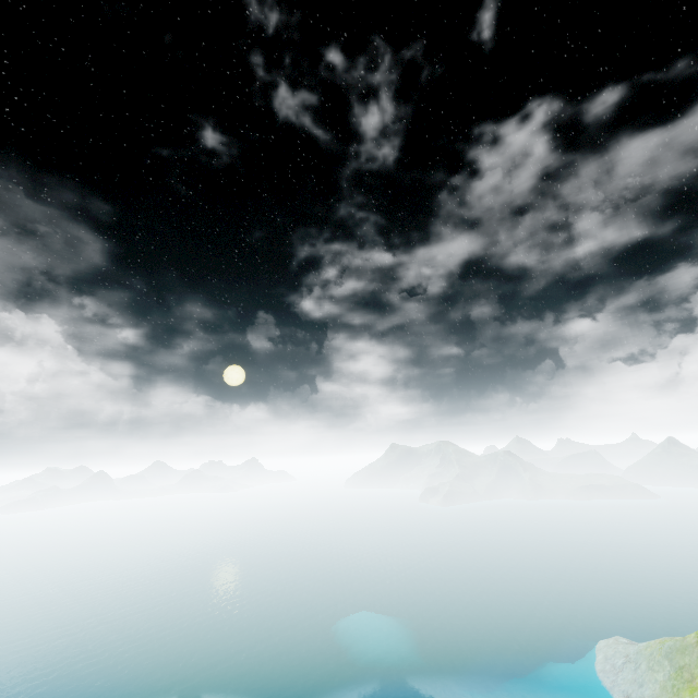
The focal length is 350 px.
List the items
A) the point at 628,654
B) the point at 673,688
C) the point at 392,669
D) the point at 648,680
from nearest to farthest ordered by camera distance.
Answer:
the point at 673,688 → the point at 648,680 → the point at 628,654 → the point at 392,669

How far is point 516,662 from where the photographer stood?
7606cm

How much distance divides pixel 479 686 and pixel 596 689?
20703 mm

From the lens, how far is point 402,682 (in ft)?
239

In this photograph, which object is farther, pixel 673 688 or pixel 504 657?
pixel 504 657

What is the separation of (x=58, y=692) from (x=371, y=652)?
2801 inches

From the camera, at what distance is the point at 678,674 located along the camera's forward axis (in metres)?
52.6

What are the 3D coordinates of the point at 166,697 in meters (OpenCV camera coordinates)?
(-38.57, 73.57, 73.69)

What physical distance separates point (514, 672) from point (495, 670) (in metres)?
4.06

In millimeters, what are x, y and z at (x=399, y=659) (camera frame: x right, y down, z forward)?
(11271, 68958, 77562)

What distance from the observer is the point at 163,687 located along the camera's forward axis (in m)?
77.9

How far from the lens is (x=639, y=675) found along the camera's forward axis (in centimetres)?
5719

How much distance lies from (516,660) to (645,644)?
27829 mm

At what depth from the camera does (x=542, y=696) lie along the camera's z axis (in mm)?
62250

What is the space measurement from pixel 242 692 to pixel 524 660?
63.8m

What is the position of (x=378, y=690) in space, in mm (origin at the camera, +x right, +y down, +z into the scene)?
(6214, 70844, 72312)

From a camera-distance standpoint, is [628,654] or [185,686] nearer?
[628,654]

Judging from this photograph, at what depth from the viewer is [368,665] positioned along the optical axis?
3031 inches

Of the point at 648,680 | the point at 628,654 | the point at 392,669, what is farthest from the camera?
the point at 392,669

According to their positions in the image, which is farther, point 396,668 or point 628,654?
point 396,668

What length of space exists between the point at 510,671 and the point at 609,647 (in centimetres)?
1990

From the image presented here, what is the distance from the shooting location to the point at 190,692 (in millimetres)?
78250

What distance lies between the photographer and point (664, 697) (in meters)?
52.0
